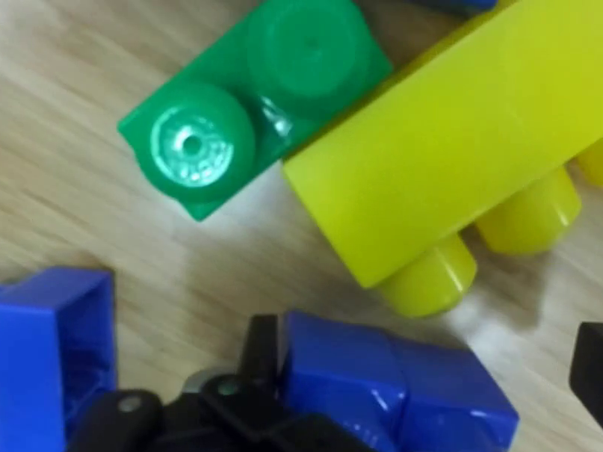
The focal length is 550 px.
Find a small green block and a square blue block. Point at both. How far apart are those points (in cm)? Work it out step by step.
Small green block: at (256, 104), depth ≈ 12.9 cm
Square blue block: at (395, 384), depth ≈ 14.3 cm
Difference in the image plane ≈ 7.7 cm
Depth difference = 14.3 − 12.9 = 1.4 cm
Total distance = √(difference in the image plane² + depth difference²) = √(7.7² + 1.4²) = 7.8 cm
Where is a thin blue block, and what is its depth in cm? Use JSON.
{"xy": [29, 396], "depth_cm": 14.0}
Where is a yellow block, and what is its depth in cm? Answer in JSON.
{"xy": [488, 141], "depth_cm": 12.9}
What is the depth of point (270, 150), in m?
0.132
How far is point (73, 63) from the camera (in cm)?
14.6
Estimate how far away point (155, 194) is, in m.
0.158
